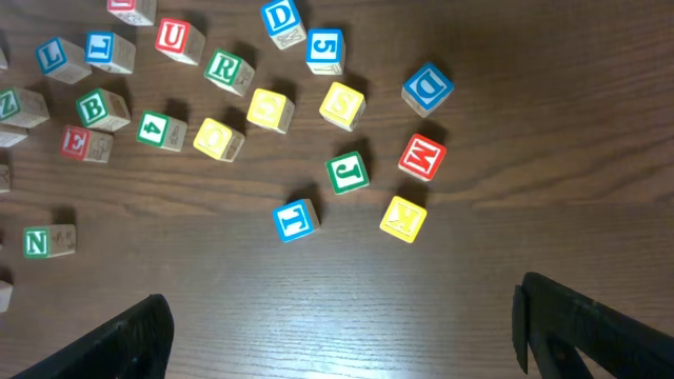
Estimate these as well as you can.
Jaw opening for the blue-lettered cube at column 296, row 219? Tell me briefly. Roughly 3.5 cm.
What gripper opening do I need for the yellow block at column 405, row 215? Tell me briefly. 3.1 cm
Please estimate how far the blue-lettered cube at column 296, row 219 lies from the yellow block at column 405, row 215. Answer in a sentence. It comes to 9.3 cm.
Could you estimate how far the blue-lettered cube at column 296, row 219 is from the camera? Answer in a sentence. It's roughly 29.6 cm from the lens.
